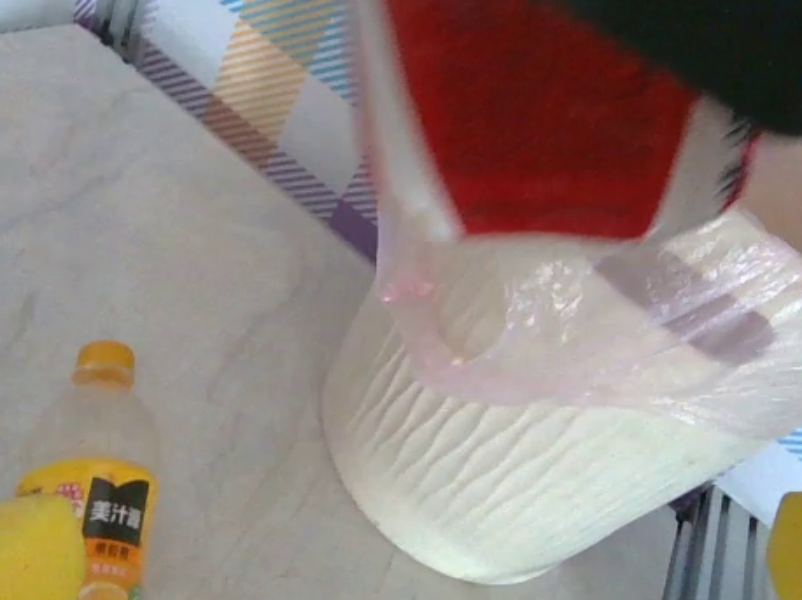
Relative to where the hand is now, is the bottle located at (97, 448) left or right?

left

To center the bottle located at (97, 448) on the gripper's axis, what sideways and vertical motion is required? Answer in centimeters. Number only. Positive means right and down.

(-15.1, 14.2)

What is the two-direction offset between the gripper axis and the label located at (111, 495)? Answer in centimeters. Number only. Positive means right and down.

(-13.9, 15.4)

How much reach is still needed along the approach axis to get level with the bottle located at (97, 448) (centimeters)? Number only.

18.3

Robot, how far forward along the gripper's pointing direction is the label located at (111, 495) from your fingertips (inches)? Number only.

6.5

